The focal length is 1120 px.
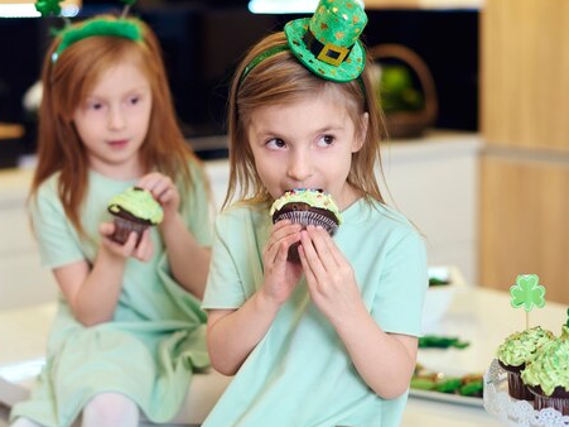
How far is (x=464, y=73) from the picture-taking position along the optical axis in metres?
4.13

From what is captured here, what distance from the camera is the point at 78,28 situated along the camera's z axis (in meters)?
1.87

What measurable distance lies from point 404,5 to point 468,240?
832 millimetres

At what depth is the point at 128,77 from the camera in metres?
1.83

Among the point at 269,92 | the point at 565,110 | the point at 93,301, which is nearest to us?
the point at 269,92

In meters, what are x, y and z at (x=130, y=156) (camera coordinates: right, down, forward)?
(-0.26, -0.10, 1.89)

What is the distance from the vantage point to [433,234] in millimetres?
3793

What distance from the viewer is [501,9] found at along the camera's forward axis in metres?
3.68

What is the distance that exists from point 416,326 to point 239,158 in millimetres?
325

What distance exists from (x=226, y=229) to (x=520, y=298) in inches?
16.0

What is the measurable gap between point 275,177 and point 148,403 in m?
0.43

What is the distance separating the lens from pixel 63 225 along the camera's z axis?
186cm

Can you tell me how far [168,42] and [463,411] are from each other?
7.70 ft

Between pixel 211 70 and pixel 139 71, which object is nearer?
pixel 139 71

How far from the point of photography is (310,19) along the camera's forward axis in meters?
1.36

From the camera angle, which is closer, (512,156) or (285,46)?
(285,46)

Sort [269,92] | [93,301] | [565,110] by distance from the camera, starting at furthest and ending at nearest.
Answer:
[565,110] > [93,301] > [269,92]

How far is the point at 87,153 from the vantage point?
1903 mm

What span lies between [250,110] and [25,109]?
2.28m

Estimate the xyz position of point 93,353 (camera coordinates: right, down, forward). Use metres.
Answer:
(-0.29, 0.21, 1.69)

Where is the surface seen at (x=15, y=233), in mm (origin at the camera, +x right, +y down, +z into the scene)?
(-723, 52, 3000)

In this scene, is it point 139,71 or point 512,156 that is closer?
point 139,71

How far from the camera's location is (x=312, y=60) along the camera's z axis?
135cm
